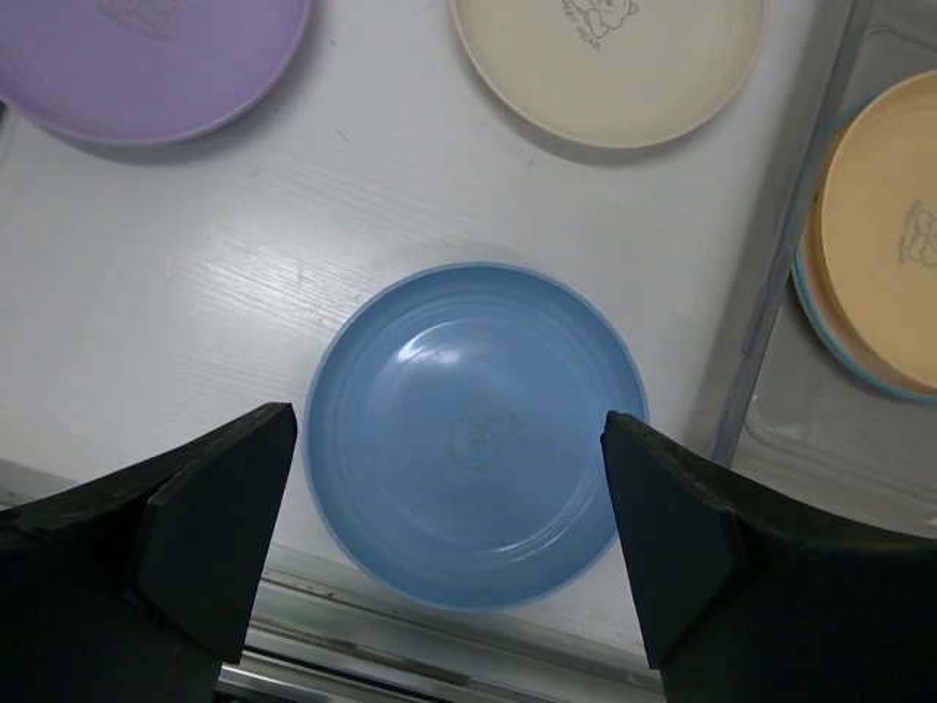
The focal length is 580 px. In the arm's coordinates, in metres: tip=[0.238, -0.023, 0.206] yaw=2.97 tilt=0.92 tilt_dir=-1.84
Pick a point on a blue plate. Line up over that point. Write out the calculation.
Blue plate: pixel (463, 394)
Spot straight below the gripper: (417, 396)
Error right in the picture ≈ 0.027 m
Error up in the picture ≈ 0.002 m
Picture right, in the arm's axes = (cos(yaw), sin(yaw)) = (cos(2.97), sin(2.97)) = (-0.985, 0.171)
Picture up, in the arm's axes = (-sin(yaw), cos(yaw)) = (-0.171, -0.985)
Move = error right · picture right + error up · picture up = 0.027 · (-0.985, 0.171) + 0.002 · (-0.171, -0.985) = (-0.027, 0.003) m
New position = tip + move = (0.238, -0.023) + (-0.027, 0.003) = (0.211, -0.020) m
Distance to move = √((-0.027)² + 0.003²) = 0.027 m
Lined up before moving (within 0.02 m)? 0.027 ≥ 0.02, so no
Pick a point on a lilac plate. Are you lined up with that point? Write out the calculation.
Lilac plate: pixel (106, 72)
Spot straight below the gripper: (417, 396)
Error right in the picture ≈ -0.181 m
Error up in the picture ≈ 0.186 m
Picture right, in the arm's axes = (cos(yaw), sin(yaw)) = (cos(2.97), sin(2.97)) = (-0.985, 0.171)
Picture up, in the arm's axes = (-sin(yaw), cos(yaw)) = (-0.171, -0.985)
Move = error right · picture right + error up · picture up = -0.181 · (-0.985, 0.171) + 0.186 · (-0.171, -0.985) = (0.146, -0.214) m
New position = tip + move = (0.238, -0.023) + (0.146, -0.214) = (0.384, -0.237) m
Distance to move = √(0.146² + (-0.214)²) = 0.259 m
Lined up (within 0.02 m)? 0.259 ≥ 0.02, so no
